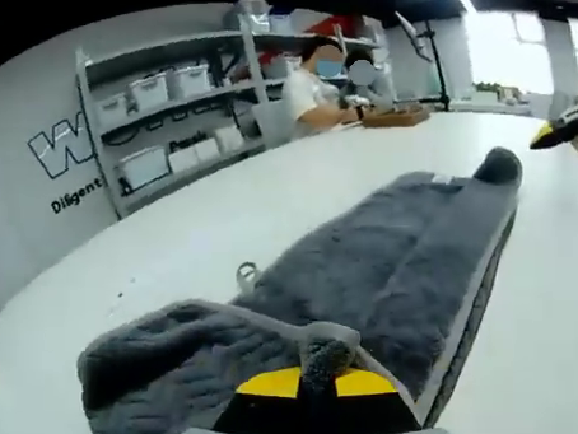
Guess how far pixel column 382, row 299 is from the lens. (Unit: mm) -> about 181 mm
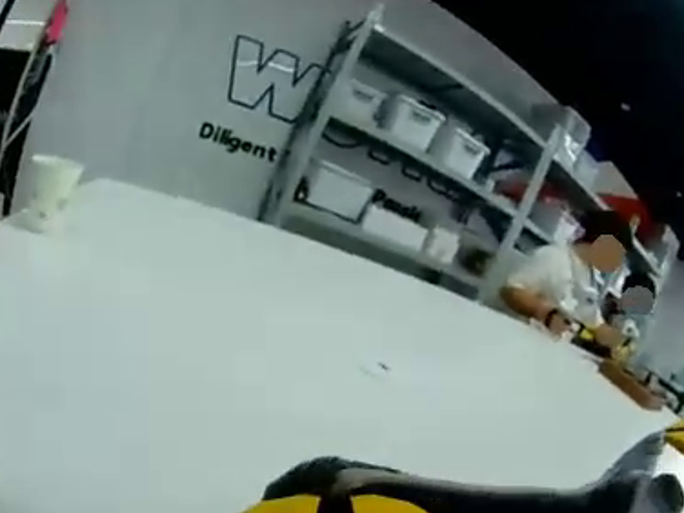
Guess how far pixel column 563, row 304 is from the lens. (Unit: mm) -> about 1362 mm
